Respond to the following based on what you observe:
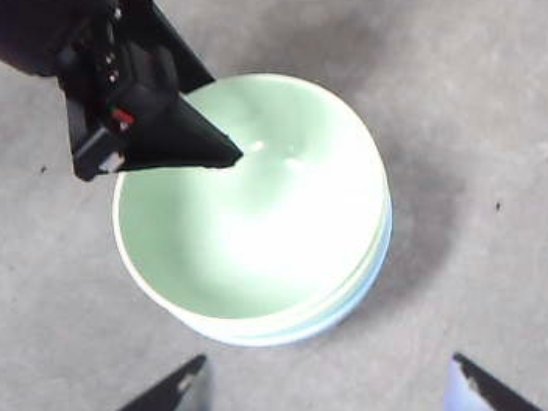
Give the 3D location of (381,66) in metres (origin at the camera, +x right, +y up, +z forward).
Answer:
(0.071, 0.092, 0.464)

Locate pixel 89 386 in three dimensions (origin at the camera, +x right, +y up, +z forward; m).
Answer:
(-0.107, -0.106, 0.416)

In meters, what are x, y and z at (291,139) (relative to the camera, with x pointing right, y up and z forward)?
(0.010, 0.037, 0.401)

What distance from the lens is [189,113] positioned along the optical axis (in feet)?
1.102

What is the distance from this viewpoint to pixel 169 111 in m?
0.324

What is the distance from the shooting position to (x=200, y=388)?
11.6 cm

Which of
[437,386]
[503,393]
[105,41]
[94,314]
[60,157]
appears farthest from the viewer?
[60,157]

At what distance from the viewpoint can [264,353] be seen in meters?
0.399

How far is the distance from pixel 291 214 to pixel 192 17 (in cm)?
19.0

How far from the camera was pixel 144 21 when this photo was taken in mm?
339

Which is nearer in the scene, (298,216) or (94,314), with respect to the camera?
(298,216)

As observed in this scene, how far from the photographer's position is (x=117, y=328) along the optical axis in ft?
1.402

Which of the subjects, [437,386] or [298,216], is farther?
[298,216]

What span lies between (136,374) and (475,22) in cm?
30.8

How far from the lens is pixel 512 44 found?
44.8 cm

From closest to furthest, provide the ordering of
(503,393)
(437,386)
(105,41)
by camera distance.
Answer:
(503,393), (105,41), (437,386)

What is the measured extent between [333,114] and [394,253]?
0.093m

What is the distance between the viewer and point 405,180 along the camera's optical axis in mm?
425

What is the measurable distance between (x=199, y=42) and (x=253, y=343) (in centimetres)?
24.1

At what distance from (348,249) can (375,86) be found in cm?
12.9

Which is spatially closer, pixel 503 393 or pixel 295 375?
pixel 503 393

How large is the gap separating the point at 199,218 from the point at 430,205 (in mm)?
136

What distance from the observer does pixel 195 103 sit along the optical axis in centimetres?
38.2
